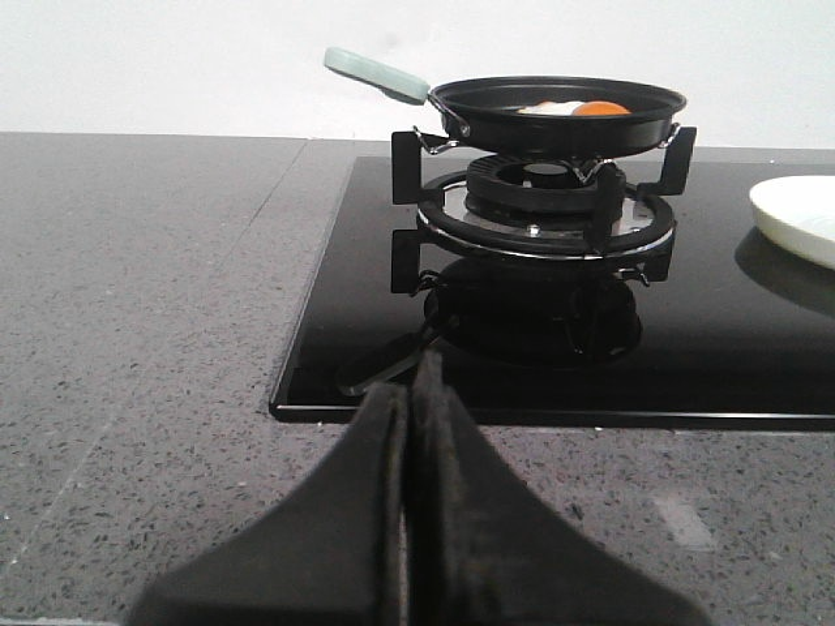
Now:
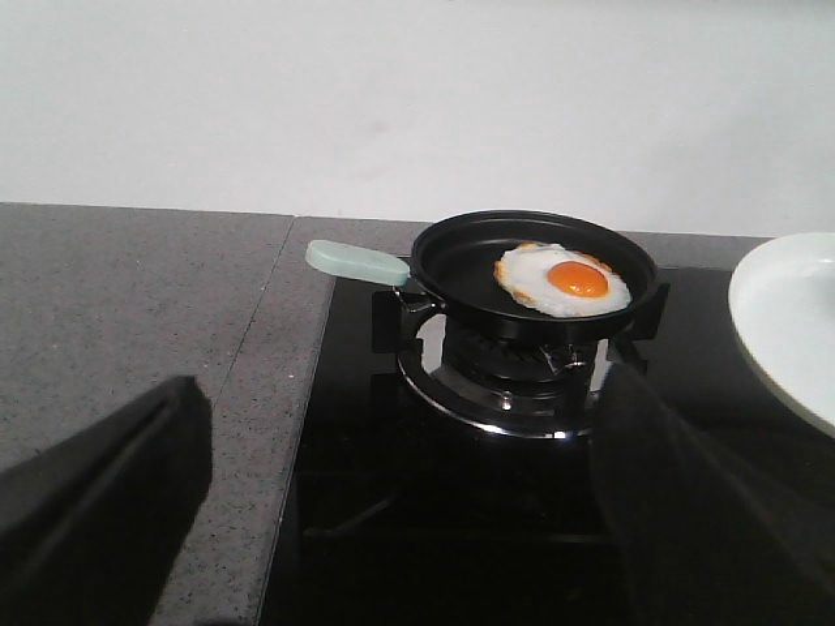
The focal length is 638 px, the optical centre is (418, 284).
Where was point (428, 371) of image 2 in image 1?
[451, 216]
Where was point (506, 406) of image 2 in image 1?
[534, 235]
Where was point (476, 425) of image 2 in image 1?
[505, 252]
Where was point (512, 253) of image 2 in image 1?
[535, 106]
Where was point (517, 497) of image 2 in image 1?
[551, 296]
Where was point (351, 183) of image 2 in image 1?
[364, 101]
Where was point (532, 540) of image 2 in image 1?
[571, 322]
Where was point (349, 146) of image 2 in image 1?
hidden
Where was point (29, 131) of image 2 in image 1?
[44, 55]
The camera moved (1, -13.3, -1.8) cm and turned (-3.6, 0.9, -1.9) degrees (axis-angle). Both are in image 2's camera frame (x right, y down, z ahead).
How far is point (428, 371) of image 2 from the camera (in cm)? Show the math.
Match in image 1: (451, 216)
Lens distortion: small
With the camera's turn undone = (451, 216) rotated by (3.6, -0.9, 1.9) degrees = (444, 176)
Disparity in y = 176 - 371 = -195 px
Pixels from centre = 176 - 284 = -108 px
Depth = (focal length · move down - pixels from centre · move ahead) / disparity = (638 · (-13.3) - (-108) · (-1.8)) / (-195) = (-8485.4 - 194.4) / (-195) = -8679.8 / (-195) = 44.5 cm
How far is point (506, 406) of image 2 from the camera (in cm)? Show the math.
Match in image 1: (534, 235)
Lens distortion: small
With the camera's turn undone = (534, 235) rotated by (3.6, -0.9, 1.9) degrees = (527, 198)
Disparity in y = 198 - 406 = -208 px
Pixels from centre = 198 - 284 = -86 px
Depth = (focal length · move down - pixels from centre · move ahead) / disparity = (638 · (-13.3) - (-86) · (-1.8)) / (-208) = (-8485.4 - 154.8) / (-208) = -8640.2 / (-208) = 41.5 cm
